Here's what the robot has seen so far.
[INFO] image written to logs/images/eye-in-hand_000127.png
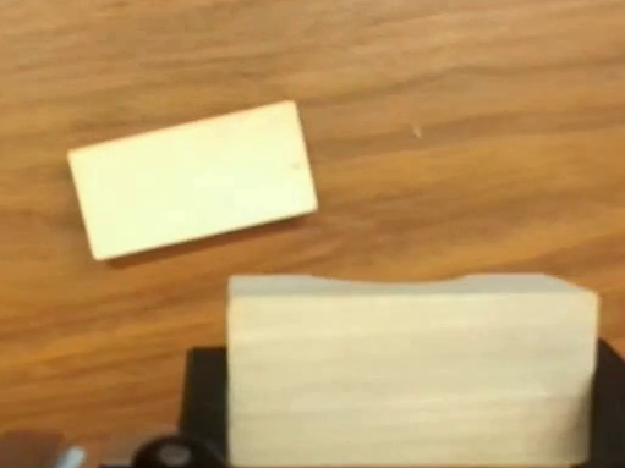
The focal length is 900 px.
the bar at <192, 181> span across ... 1.2 inches.
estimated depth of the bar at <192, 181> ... 9.1 inches.
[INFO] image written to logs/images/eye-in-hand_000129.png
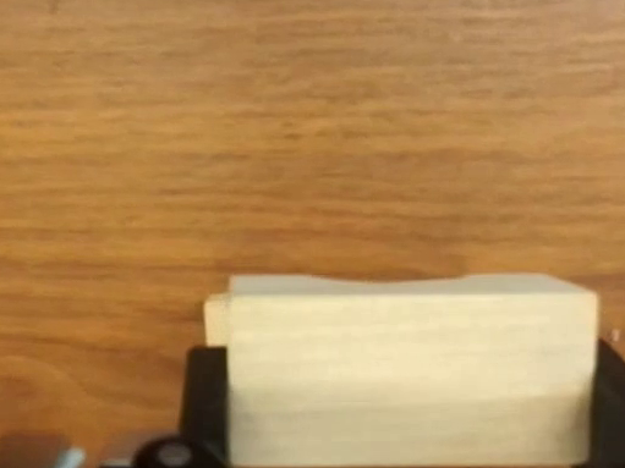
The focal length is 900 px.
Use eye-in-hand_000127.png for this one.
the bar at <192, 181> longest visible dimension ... 2.4 inches.
